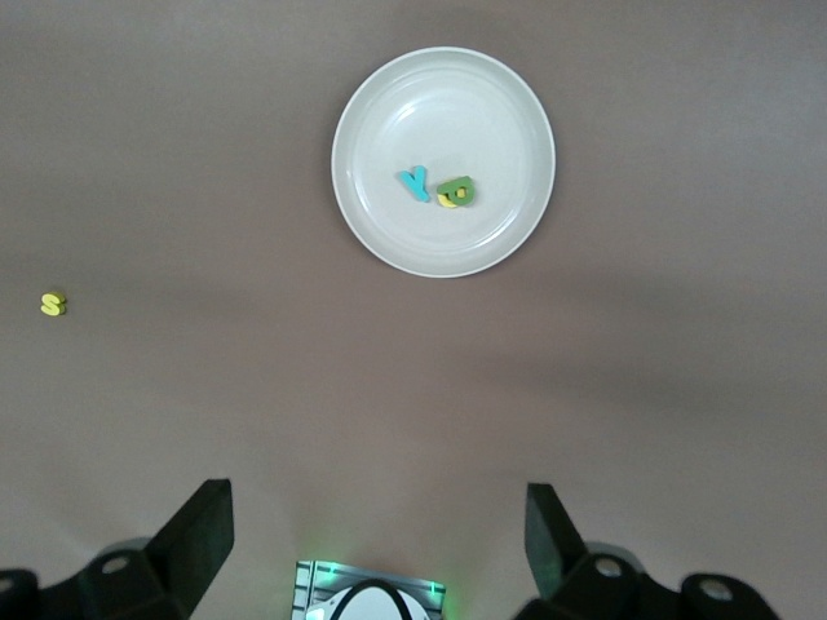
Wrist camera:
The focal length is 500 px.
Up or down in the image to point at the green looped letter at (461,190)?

Up

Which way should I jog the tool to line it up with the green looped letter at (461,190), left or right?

Right

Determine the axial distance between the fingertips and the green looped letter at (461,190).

31.6 centimeters

